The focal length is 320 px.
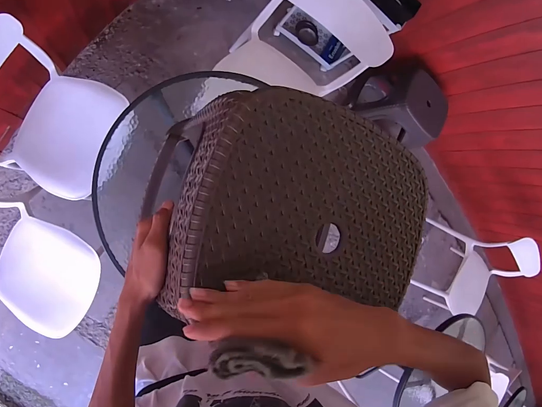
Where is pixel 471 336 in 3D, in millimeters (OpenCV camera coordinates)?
(935, 562, 1175)

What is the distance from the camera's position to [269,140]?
0.295 meters

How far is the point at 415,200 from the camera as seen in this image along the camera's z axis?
1.192ft

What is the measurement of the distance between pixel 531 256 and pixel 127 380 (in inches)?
74.43

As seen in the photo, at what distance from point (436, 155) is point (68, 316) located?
2.083 metres

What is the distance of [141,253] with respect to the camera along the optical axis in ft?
1.096

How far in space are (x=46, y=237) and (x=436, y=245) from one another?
7.181 feet

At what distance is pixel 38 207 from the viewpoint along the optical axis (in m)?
1.194

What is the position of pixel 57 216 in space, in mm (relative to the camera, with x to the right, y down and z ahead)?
(-942, 37, 1213)

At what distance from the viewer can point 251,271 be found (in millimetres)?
292

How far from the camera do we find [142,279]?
1.090 feet

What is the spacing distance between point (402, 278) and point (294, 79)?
0.780 metres

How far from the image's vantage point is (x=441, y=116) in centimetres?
137.6

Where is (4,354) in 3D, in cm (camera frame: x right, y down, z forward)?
(-137.6, 76.2, 111.5)

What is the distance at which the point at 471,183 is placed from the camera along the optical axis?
1.855m

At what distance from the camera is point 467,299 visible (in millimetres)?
1497
